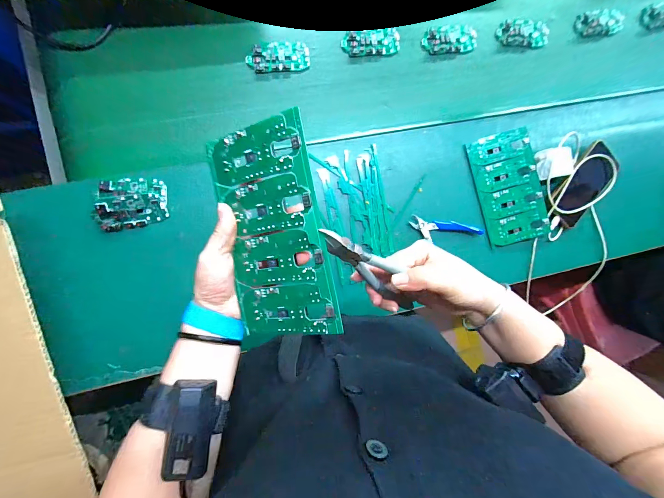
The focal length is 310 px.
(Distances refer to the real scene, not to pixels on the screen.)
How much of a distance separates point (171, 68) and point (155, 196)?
20.8 cm

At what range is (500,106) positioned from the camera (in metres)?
0.54

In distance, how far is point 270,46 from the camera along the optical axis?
1.573 feet

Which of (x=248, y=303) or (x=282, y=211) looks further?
(x=248, y=303)

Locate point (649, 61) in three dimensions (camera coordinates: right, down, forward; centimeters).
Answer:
(59.2, -34.9, 57.1)

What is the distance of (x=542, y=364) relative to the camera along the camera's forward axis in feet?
0.95

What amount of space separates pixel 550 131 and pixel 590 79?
0.12 metres

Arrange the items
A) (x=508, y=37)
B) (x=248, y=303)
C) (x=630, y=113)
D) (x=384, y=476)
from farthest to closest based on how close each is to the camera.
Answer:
(x=630, y=113), (x=508, y=37), (x=248, y=303), (x=384, y=476)

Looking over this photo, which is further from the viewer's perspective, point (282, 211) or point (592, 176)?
point (592, 176)

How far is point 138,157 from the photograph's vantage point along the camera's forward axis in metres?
0.46

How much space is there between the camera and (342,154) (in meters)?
0.49

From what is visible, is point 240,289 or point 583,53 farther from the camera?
point 583,53

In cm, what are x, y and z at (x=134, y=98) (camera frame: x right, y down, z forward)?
(-29.8, -22.7, 46.0)

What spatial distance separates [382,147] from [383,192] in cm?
7.5

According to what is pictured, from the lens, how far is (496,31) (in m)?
0.53

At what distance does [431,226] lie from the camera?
0.52 m

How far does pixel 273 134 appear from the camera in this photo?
0.846 ft

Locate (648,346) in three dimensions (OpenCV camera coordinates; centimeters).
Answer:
(83.8, 25.9, 81.0)

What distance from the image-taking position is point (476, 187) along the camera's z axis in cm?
52.9

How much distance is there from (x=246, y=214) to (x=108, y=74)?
0.37 m

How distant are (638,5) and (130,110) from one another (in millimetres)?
902

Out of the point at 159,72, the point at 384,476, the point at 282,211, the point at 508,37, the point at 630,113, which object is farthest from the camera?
the point at 630,113

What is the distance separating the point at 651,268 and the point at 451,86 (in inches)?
26.64
